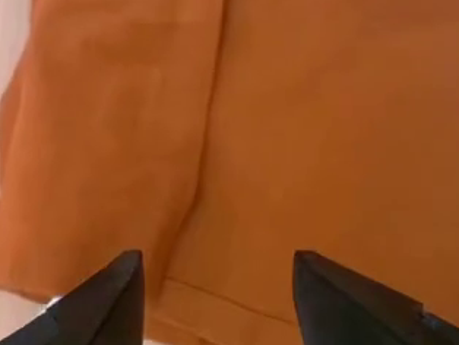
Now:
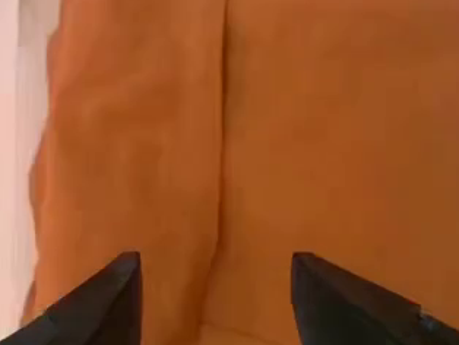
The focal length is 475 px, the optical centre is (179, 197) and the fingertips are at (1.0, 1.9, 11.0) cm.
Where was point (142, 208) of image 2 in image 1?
[120, 148]
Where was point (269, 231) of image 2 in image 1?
[251, 189]
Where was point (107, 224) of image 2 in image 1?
[82, 162]
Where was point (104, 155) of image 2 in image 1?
[85, 86]
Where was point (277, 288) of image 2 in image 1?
[251, 249]
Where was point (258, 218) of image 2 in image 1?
[241, 174]
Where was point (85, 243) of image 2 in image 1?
[56, 180]
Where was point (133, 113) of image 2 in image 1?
[122, 47]
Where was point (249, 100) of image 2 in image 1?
[246, 49]
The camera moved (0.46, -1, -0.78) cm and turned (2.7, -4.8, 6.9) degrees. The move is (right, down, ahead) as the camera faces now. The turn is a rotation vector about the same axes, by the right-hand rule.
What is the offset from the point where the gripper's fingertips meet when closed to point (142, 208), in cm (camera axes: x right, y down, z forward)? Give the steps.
Same point in image 1: (120, 148)
Lens distortion: small
Without the rotation = (120, 148) rotated by (-2.7, 4.8, -6.9) degrees = (156, 176)
Disparity in y = 176 − 208 = -32 px
Pixels from centre = 176 − 197 = -21 px
Depth = (focal length × move down − pixels from centre × move ahead) / disparity = (475 × (-1) − (-21) × (-0.78)) / (-32) = (-475 − 16.38) / (-32) = -491.38 / (-32) = 15.4 cm
Right of the camera = (x − centre x) × depth / focal length = (142 − 179) × 15.4 / 475 = -1.2 cm
Down from the camera = (y − centre y) × depth / focal length = (208 − 197) × 15.4 / 475 = 0.4 cm
From the fingertips = (right, down, depth) − fingertips = (-1.2, 0.4, 15.4) − (1.0, 1.9, 11.0) = (-2.2, -1.5, 4.4) cm
Is that point where the fingertips would close? no
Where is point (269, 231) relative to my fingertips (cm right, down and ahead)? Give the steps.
Same point in image 1: (251, 189)
Lens distortion: small
Without the rotation = (251, 189) rotated by (-2.7, 4.8, -6.9) degrees = (292, 200)
Disparity in y = 200 − 231 = -31 px
Pixels from centre = 200 − 197 = 3 px
Depth = (focal length × move down − pixels from centre × move ahead) / disparity = (475 × (-1) − 3 × (-0.78)) / (-31) = (-475 − (-2.34)) / (-31) = -472.66 / (-31) = 15.2 cm
Right of the camera = (x − centre x) × depth / focal length = (269 − 179) × 15.2 / 475 = 2.9 cm
Down from the camera = (y − centre y) × depth / focal length = (231 − 197) × 15.2 / 475 = 1.1 cm
From the fingertips = (right, down, depth) − fingertips = (2.9, 1.1, 15.2) − (1.0, 1.9, 11.0) = (1.9, -0.8, 4.2) cm
Is that point where the fingertips would close? no
